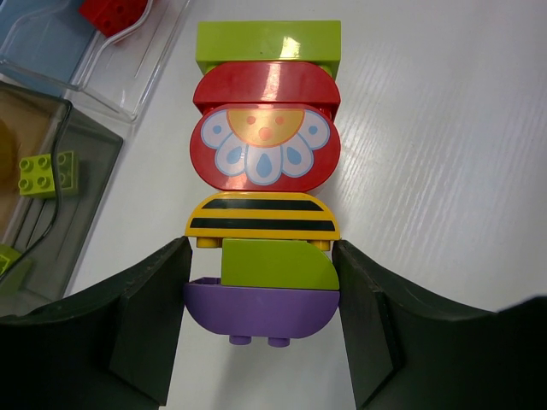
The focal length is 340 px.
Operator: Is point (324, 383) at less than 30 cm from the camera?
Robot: Yep
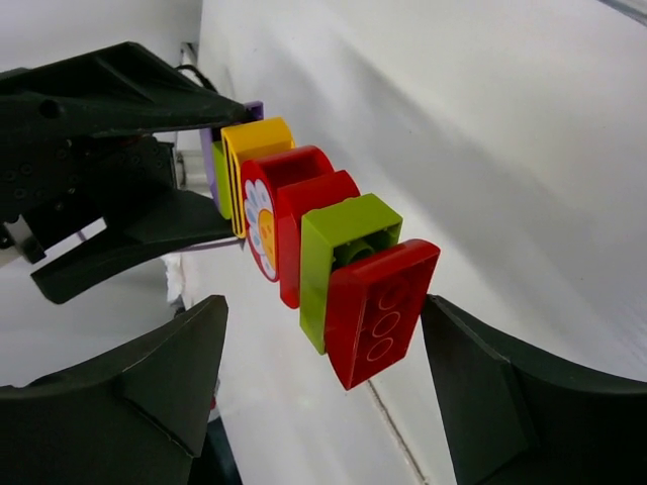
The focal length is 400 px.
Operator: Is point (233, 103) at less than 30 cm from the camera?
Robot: Yep
